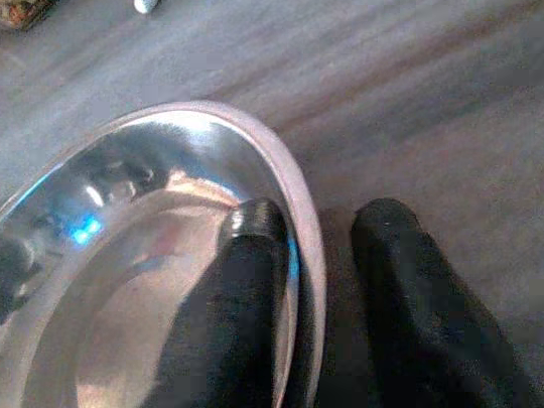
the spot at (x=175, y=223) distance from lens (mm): 157
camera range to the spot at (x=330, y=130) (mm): 117
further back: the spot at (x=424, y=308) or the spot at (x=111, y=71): spot at (x=111, y=71)
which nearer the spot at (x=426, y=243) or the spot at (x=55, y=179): spot at (x=426, y=243)
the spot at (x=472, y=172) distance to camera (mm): 91
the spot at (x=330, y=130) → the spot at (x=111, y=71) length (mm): 152
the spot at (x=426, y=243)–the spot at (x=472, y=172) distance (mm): 23
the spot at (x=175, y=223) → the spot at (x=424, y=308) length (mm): 112
